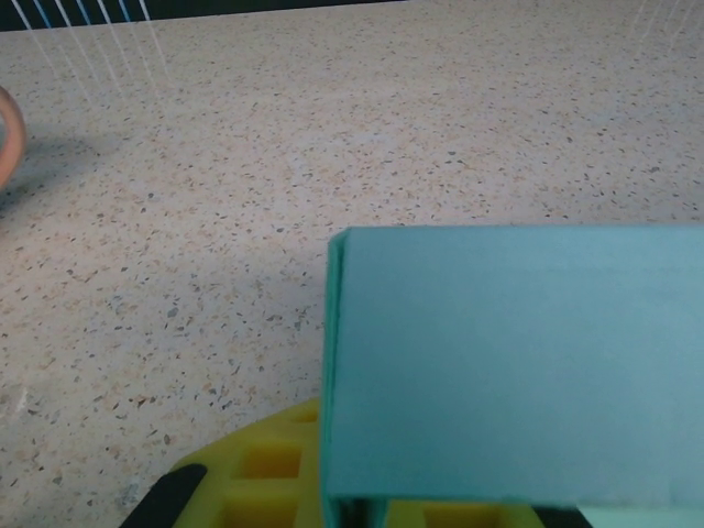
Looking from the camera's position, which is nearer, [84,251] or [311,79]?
[84,251]

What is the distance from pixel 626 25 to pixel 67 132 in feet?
1.446

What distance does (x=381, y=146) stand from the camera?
254 millimetres

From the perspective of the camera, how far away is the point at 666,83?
0.291 metres

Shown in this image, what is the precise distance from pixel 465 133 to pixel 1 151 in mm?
244

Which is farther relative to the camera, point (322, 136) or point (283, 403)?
point (322, 136)

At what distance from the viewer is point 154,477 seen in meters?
0.138

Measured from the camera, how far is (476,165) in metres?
0.239

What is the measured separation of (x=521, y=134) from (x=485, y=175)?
1.89 inches

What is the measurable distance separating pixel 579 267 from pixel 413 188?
0.573 feet

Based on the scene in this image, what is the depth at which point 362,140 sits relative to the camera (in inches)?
10.19

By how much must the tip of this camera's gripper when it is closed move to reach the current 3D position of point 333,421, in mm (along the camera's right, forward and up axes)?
(-4, -40, 15)

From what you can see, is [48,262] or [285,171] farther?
[285,171]

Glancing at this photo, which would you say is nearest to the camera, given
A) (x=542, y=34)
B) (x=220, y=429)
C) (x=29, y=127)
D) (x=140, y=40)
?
(x=220, y=429)

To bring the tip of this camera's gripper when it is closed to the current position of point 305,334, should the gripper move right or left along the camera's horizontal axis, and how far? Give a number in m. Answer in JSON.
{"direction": "left", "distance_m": 0.020}

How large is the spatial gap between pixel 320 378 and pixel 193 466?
98 mm

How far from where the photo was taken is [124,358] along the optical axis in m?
0.167

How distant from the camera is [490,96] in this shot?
28.8 centimetres

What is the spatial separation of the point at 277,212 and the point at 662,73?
0.959 ft

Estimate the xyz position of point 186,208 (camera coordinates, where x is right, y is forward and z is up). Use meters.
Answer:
(-0.087, 0.224, 0.029)

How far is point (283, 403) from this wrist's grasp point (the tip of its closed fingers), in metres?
0.067

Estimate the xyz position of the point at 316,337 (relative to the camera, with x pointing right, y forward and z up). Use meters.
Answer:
(-0.014, 0.171, -0.029)

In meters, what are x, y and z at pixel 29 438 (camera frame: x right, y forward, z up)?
(-0.113, 0.148, -0.061)

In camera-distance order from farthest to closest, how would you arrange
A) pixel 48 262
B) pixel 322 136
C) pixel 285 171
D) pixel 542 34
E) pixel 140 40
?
pixel 140 40
pixel 542 34
pixel 322 136
pixel 285 171
pixel 48 262

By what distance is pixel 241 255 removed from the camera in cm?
20.1

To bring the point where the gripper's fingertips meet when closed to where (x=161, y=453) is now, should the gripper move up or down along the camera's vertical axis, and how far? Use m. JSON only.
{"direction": "down", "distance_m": 0.030}

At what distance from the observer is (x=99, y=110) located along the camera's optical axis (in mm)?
296
